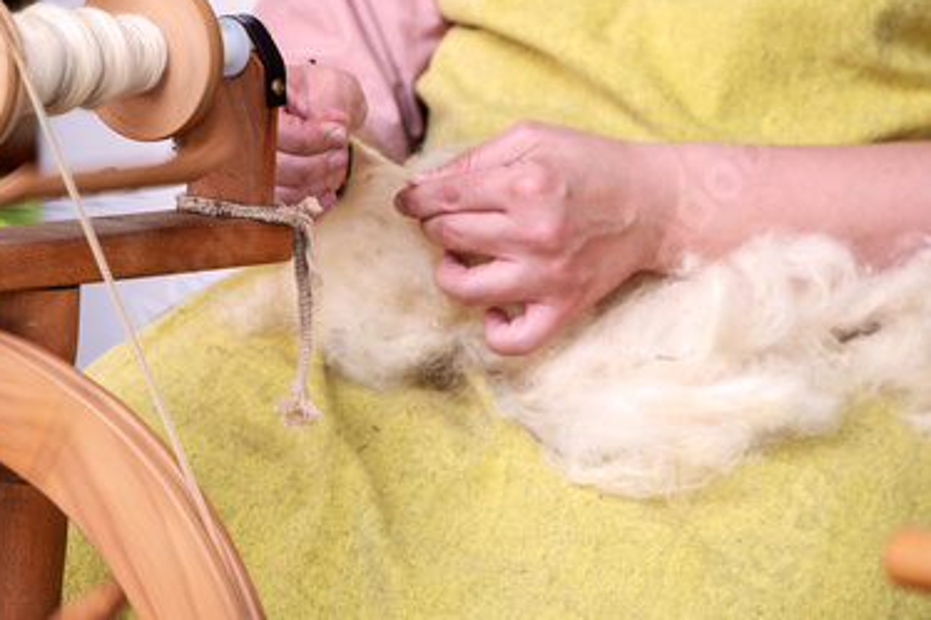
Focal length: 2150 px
[INFO] the spot at <48, 61> depth from viewpoint: 102 cm.
[INFO] the wooden support post at <250, 143> depth from viewpoint: 115 cm.
[INFO] the spot at <56, 481> depth from viewpoint: 104 cm.
[INFO] the spot at <914, 165> depth from viewpoint: 133 cm.
[INFO] the spot at <237, 456> depth from viewpoint: 128 cm.
[INFO] true distance the spot at <914, 165> to the wooden support post at <250, 143>: 44 cm.
[INFO] straight-line distance the spot at <48, 61> to the spot at <237, 456>: 35 cm.
